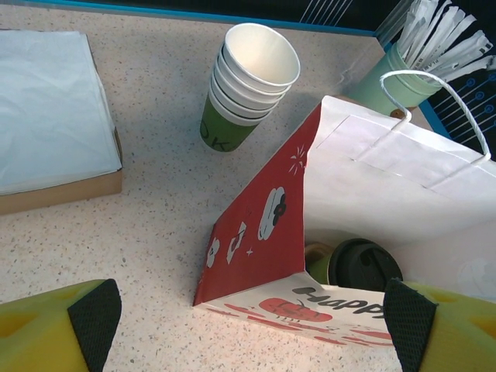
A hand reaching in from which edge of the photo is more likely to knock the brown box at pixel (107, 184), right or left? Left
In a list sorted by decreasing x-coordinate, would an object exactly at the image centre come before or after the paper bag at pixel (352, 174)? After
